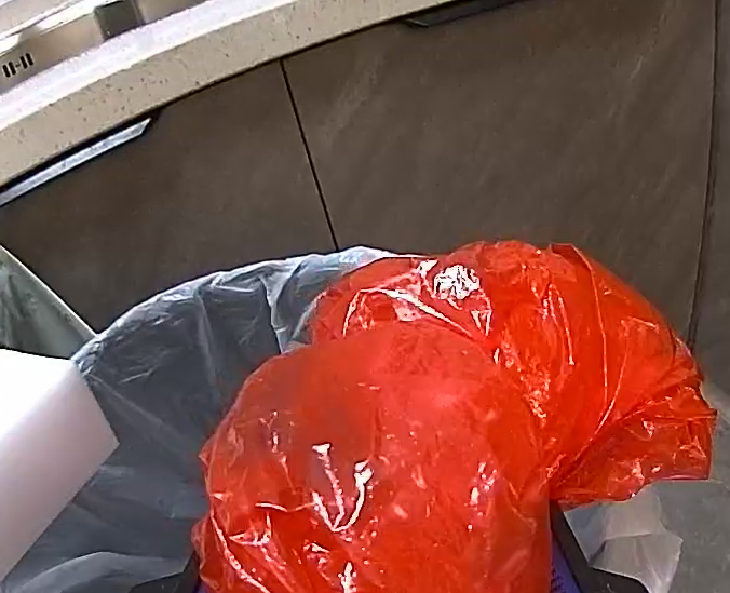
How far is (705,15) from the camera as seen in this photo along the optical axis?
638mm

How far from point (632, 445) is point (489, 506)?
4.3cm

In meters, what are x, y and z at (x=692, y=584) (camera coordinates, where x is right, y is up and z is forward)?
(0.462, -0.398, 0.799)

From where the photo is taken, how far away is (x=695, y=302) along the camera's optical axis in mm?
923

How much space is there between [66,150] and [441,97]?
12.49 inches

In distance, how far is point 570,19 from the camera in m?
0.58

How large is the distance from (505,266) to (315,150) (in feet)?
1.46

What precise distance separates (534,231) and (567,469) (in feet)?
2.03

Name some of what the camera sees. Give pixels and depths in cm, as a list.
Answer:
- crumpled red bag [436, 528]: 8.9 cm

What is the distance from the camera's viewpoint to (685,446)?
123 millimetres

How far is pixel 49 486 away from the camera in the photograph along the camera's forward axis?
0.14 metres

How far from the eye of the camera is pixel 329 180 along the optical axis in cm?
57.3

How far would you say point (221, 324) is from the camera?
0.994 ft

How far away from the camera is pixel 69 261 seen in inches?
19.99

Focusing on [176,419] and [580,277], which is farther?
[176,419]

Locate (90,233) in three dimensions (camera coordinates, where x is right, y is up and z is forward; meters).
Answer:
(-0.220, 0.053, 0.505)

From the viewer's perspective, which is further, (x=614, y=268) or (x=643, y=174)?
(x=614, y=268)

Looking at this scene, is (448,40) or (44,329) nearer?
(44,329)
